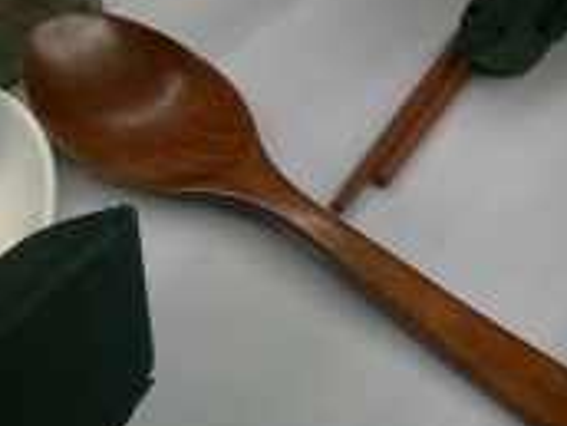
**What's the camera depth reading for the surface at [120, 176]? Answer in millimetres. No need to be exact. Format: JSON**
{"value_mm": 173}

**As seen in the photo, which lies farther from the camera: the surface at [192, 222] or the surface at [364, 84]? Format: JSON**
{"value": "surface at [364, 84]"}

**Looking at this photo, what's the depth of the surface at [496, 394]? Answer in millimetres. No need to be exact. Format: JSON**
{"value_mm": 140}

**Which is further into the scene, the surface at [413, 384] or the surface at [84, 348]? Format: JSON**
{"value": "surface at [413, 384]"}

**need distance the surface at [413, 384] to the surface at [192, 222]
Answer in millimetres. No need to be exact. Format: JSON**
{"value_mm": 64}

